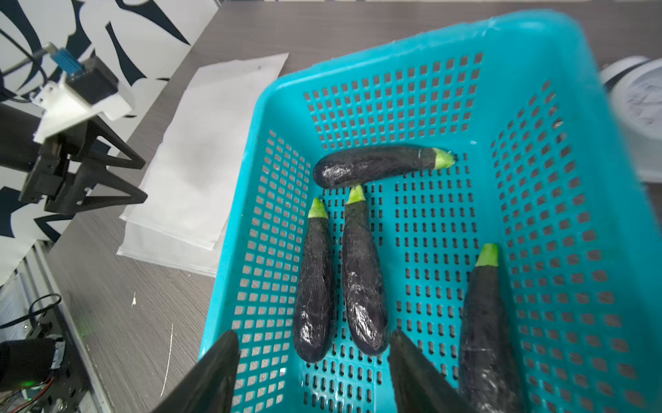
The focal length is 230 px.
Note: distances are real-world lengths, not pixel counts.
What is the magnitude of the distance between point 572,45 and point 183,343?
0.47 metres

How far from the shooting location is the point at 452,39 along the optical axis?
18.8 cm

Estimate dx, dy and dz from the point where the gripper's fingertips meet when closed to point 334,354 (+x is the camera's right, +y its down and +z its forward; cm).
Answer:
(1.6, 9.0, 14.4)

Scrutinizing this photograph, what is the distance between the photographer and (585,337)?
133mm

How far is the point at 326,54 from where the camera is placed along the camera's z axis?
1.328ft

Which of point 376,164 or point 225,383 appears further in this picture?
point 376,164

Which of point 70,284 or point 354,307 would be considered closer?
point 354,307

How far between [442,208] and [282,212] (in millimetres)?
172

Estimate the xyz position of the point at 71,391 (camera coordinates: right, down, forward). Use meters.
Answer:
(-0.358, 0.249, 0.336)

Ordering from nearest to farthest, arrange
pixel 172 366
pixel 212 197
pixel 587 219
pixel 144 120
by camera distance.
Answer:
pixel 587 219, pixel 172 366, pixel 212 197, pixel 144 120

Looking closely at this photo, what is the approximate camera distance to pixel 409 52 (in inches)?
7.80

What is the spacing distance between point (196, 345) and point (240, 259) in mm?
182

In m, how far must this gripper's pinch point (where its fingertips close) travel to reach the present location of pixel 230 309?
0.12

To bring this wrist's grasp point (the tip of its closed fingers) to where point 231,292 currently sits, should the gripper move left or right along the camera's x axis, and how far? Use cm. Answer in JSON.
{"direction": "left", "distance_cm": 7.3}

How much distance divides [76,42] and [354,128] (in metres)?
0.62

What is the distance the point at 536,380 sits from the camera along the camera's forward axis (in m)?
0.16

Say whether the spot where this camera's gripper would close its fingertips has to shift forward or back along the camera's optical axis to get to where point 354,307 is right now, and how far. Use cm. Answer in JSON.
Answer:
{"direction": "forward", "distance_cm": 11.1}

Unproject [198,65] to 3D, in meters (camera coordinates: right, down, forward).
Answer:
(-0.283, -0.314, 0.546)

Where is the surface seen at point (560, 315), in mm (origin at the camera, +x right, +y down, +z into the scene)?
(156, 64, 149)

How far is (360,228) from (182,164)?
37.8cm

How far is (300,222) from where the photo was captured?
0.28m

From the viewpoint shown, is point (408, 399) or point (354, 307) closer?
point (408, 399)

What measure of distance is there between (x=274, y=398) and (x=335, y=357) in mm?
67

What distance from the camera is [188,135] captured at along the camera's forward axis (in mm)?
465

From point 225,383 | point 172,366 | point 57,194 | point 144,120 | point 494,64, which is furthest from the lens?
point 144,120

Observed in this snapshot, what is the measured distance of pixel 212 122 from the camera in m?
0.45

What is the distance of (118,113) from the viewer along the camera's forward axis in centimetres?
24.4
